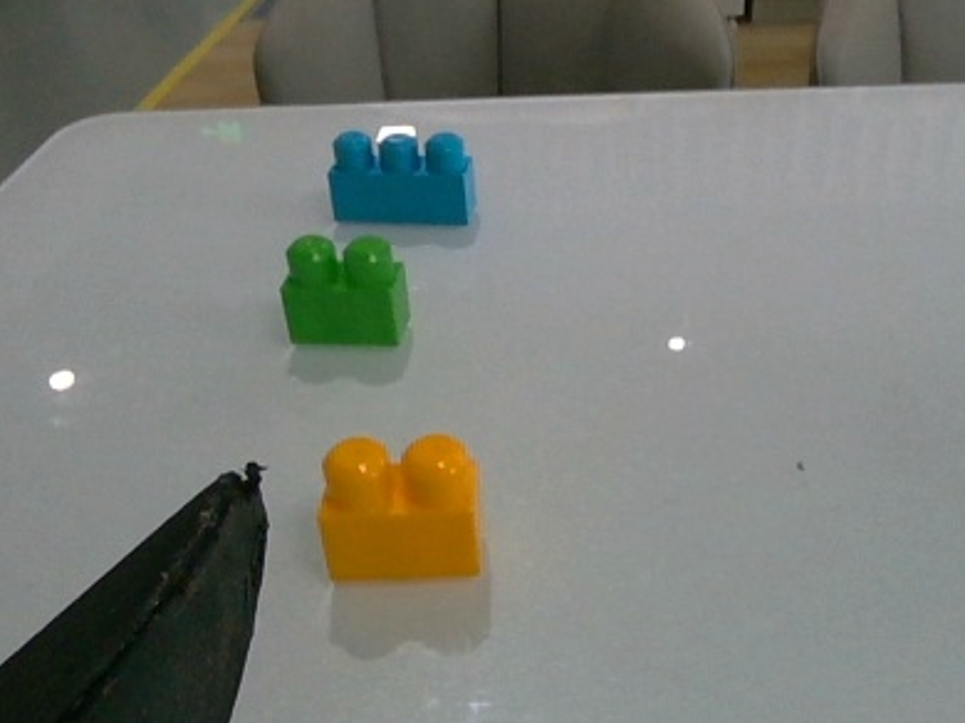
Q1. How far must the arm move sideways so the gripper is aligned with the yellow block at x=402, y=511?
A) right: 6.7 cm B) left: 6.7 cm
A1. B

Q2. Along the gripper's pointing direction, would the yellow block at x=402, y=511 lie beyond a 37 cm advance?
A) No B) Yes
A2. A

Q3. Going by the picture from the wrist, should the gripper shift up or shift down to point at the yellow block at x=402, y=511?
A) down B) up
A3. A

